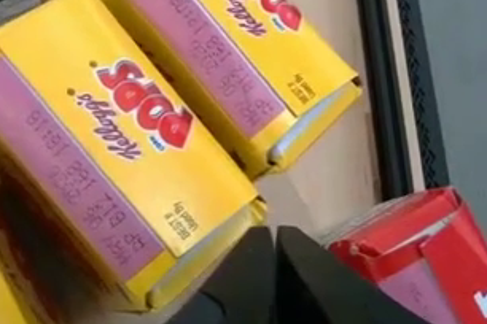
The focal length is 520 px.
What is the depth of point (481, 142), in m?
1.594
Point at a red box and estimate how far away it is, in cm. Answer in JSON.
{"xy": [412, 245], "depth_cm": 12.8}
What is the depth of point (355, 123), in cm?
44.9
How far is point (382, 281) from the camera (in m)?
0.126
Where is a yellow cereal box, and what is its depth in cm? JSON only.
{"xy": [83, 119], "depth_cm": 11.1}
